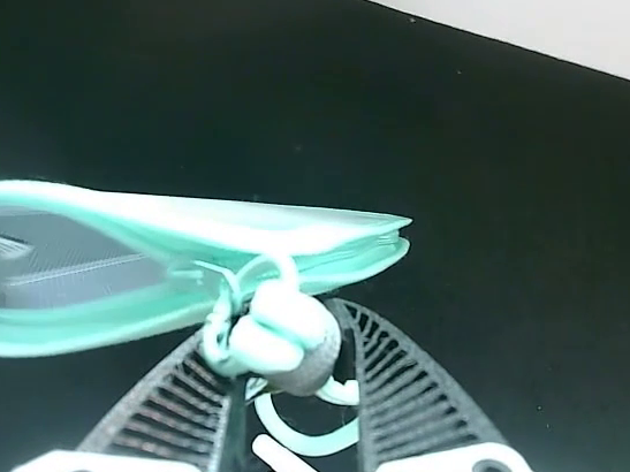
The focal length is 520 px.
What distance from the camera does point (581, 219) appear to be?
1.102 feet

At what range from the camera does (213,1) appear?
1.544 feet

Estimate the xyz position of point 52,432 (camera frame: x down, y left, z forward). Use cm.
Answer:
(11.2, 14.9, 30.3)

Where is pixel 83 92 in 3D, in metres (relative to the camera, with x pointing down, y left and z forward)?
(-0.120, 0.193, 0.437)

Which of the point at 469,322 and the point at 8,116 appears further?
the point at 8,116

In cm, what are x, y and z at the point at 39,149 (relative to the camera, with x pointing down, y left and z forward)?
(-6.9, 21.7, 41.4)

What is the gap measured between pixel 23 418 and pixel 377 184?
261 mm

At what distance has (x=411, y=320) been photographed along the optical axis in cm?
31.4

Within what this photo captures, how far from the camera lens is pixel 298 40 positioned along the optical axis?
43.7cm

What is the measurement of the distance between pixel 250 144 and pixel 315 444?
0.22 meters

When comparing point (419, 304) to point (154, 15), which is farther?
point (154, 15)

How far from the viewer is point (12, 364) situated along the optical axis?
1.071ft

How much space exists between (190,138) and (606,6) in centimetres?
30.7

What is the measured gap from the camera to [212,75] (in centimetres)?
43.0

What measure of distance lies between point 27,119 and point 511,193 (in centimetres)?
38.3

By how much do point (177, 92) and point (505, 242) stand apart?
0.912ft

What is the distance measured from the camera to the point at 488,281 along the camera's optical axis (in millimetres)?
321

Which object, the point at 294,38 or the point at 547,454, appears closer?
the point at 547,454

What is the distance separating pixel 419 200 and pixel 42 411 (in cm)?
26.6

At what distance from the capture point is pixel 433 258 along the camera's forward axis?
332 millimetres

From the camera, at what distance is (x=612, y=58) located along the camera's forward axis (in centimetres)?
37.5
